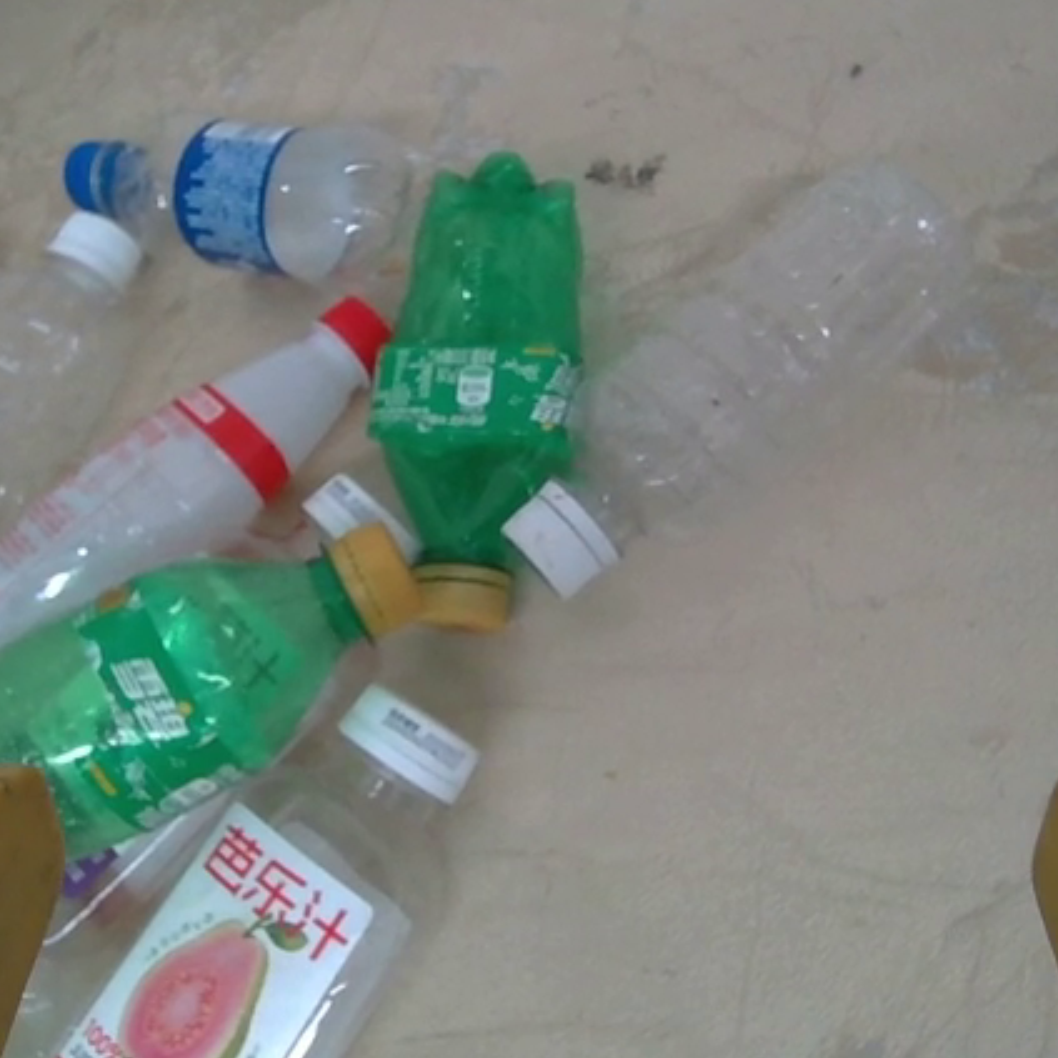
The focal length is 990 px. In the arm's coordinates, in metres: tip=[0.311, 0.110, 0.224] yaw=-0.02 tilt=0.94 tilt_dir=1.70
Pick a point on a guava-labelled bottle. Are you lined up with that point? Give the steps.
Guava-labelled bottle: pixel (258, 931)
Spot straight below the gripper: (699, 901)
Error right in the picture ≈ -0.111 m
Error up in the picture ≈ -0.008 m
Picture right, in the arm's axes = (cos(yaw), sin(yaw)) = (cos(-0.02), sin(-0.02)) = (1.000, -0.020)
Picture up, in the arm's axes = (-sin(yaw), cos(yaw)) = (0.020, 1.000)
Move = error right × picture right + error up × picture up = -0.111 × (1.000, -0.020) + (-0.008) × (0.020, 1.000) = (-0.111, -0.006) m
Goal = tip + move = (0.311, 0.110) + (-0.111, -0.006) = (0.200, 0.104) m
Distance to move = √((-0.111)² + (-0.006)²) = 0.111 m
Lined up (within 0.02 m)? 0.111 ≥ 0.02, so no
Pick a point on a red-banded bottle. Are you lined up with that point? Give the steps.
Red-banded bottle: pixel (123, 496)
Spot straight below the gripper: (699, 901)
Error right in the picture ≈ -0.169 m
Error up in the picture ≈ 0.116 m
Picture right, in the arm's axes = (cos(yaw), sin(yaw)) = (cos(-0.02), sin(-0.02)) = (1.000, -0.020)
Picture up, in the arm's axes = (-sin(yaw), cos(yaw)) = (0.020, 1.000)
Move = error right × picture right + error up × picture up = -0.169 × (1.000, -0.020) + 0.116 × (0.020, 1.000) = (-0.167, 0.119) m
Goal = tip + move = (0.311, 0.110) + (-0.167, 0.119) = (0.144, 0.229) m
Distance to move = √((-0.167)² + 0.119²) = 0.205 m
Lined up (within 0.02 m)? 0.205 ≥ 0.02, so no
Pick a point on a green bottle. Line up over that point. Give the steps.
Green bottle: pixel (476, 356)
Spot straight below the gripper: (699, 901)
Error right in the picture ≈ -0.059 m
Error up in the picture ≈ 0.162 m
Picture right, in the arm's axes = (cos(yaw), sin(yaw)) = (cos(-0.02), sin(-0.02)) = (1.000, -0.020)
Picture up, in the arm's axes = (-sin(yaw), cos(yaw)) = (0.020, 1.000)
Move = error right × picture right + error up × picture up = -0.059 × (1.000, -0.020) + 0.162 × (0.020, 1.000) = (-0.056, 0.163) m
Goal = tip + move = (0.311, 0.110) + (-0.056, 0.163) = (0.255, 0.273) m
Distance to move = √((-0.056)² + 0.163²) = 0.172 m
Lined up before the move (within 0.02 m)? 0.172 ≥ 0.02, so no
